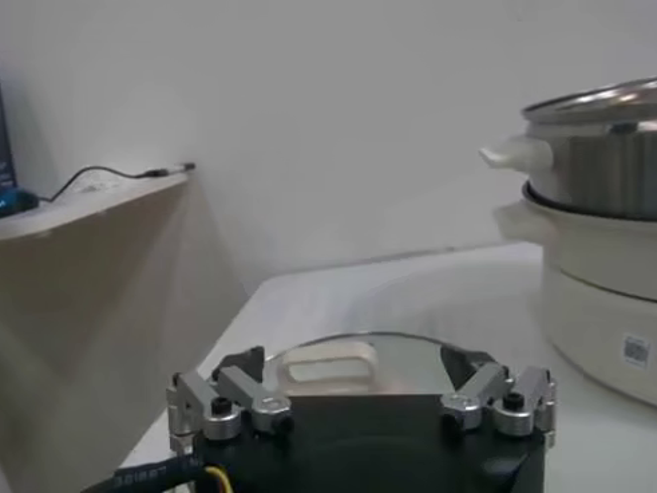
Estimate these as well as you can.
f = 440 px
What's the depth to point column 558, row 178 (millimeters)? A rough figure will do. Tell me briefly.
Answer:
Approximately 328 millimetres.
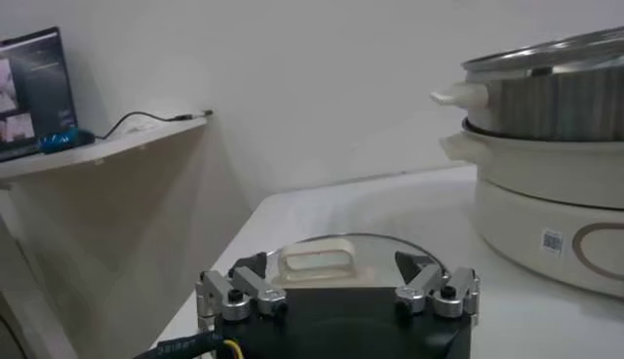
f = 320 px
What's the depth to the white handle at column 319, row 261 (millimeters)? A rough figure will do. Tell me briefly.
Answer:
Approximately 346 millimetres.
